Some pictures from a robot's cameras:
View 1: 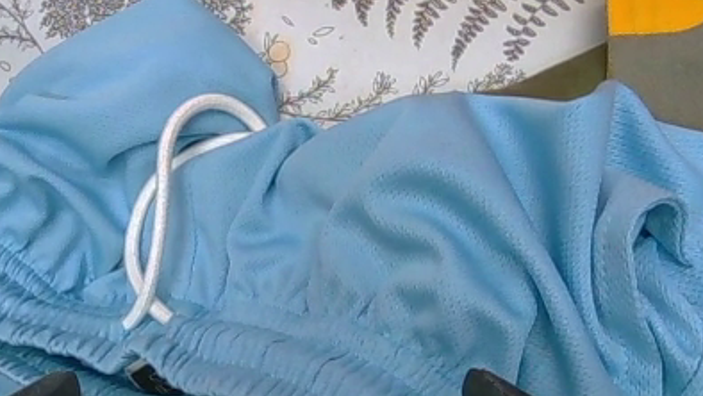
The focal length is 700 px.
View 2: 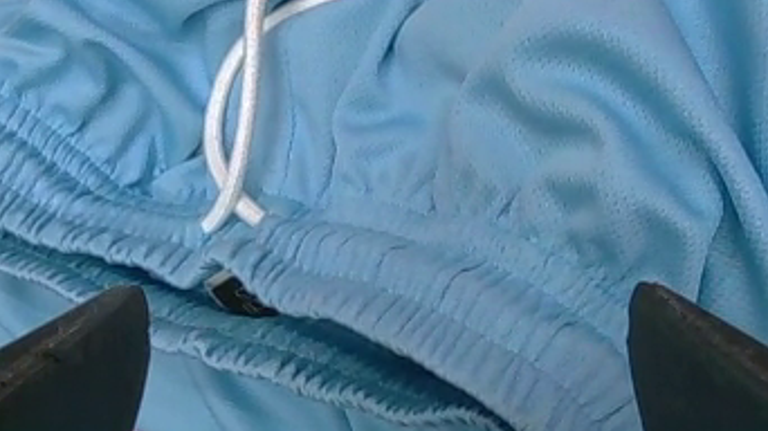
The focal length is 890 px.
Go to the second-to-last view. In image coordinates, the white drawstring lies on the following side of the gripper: left.
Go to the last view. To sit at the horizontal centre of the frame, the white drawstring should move right.
